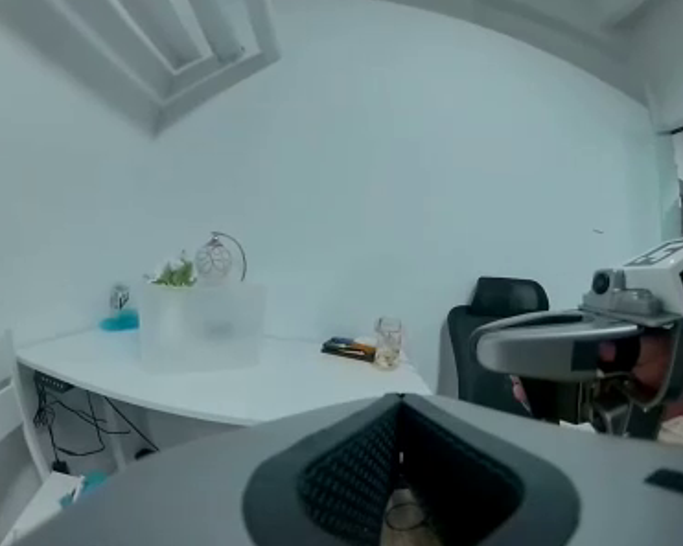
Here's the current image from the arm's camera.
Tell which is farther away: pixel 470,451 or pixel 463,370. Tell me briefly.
It's pixel 463,370.
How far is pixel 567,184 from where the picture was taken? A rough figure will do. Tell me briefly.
44 in or so.
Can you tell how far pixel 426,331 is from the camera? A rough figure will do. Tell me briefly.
About 45 in.
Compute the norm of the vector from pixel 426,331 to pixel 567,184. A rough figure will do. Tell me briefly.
Estimated: 43 in.
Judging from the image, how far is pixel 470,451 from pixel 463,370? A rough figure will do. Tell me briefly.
They're about 42 in apart.
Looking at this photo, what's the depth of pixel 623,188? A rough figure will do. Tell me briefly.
The camera is 44 in from pixel 623,188.
